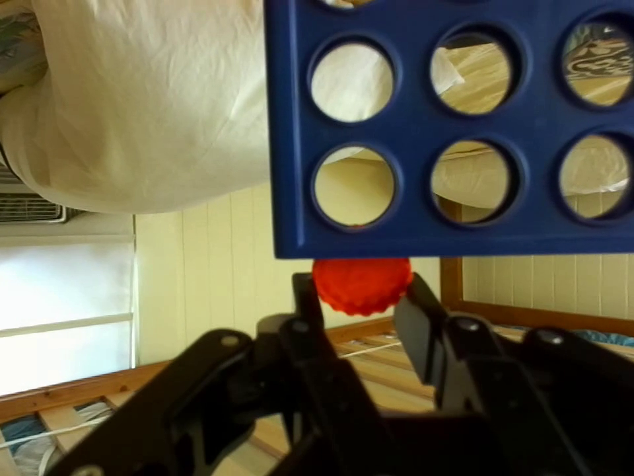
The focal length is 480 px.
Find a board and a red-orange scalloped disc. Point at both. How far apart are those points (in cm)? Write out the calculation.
Board: at (412, 126), depth ≈ 14.3 cm
Red-orange scalloped disc: at (362, 287), depth ≈ 15.5 cm
Offset in the image plane ≈ 5.0 cm
Depth offset = 15.5 - 14.3 = 1.2 cm
Straight-line distance = √(offset in the image plane² + depth offset²) = √(5.0² + 1.2²) = 5.1 cm
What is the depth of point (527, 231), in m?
0.142
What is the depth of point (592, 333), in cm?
155.8
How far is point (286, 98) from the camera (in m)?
0.142
